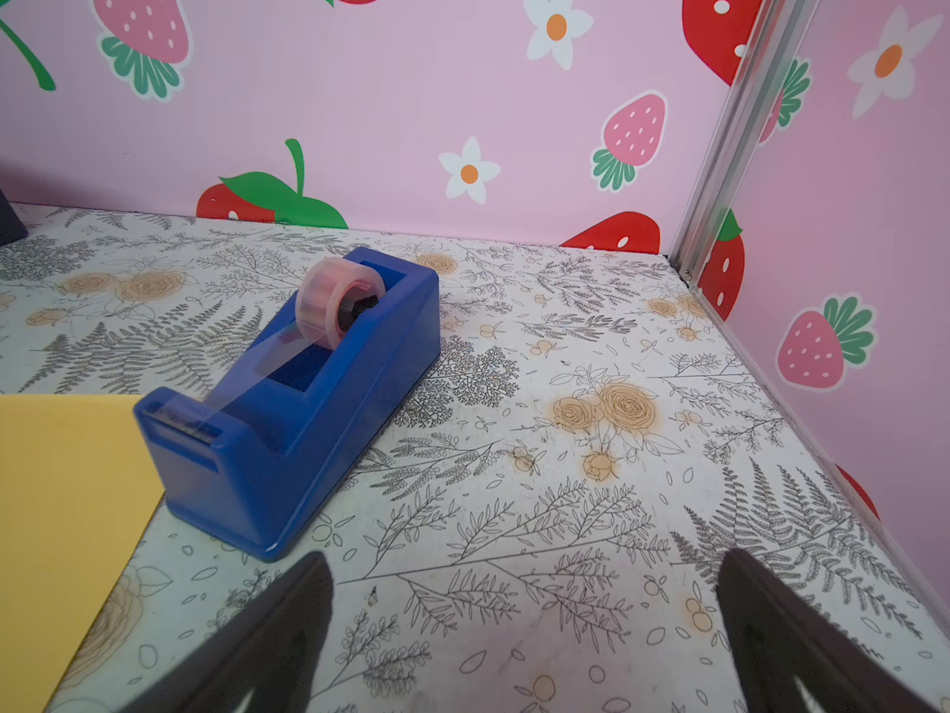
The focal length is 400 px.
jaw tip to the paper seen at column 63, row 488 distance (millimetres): 241
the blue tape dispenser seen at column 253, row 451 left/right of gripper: left
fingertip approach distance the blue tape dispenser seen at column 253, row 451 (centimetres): 6
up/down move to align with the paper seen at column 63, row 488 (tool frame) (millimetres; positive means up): -53
